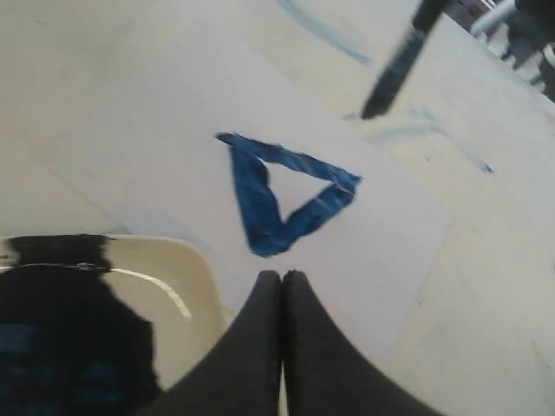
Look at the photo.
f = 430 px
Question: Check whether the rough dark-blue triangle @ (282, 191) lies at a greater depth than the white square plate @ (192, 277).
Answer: Yes

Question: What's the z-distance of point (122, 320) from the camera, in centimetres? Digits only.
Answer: 28

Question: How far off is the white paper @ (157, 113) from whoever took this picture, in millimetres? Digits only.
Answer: 367

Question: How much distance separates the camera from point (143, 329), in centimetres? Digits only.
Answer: 29

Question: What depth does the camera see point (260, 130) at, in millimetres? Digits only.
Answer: 401

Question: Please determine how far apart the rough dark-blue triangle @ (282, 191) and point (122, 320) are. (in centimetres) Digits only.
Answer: 17

